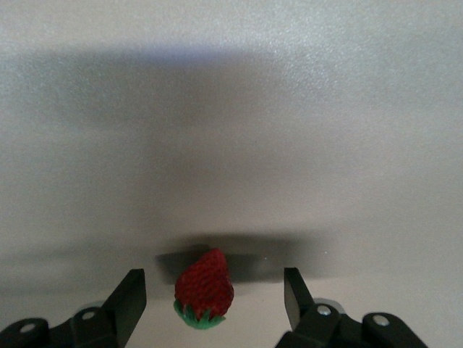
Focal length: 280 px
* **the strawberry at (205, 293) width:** 3.1 cm.
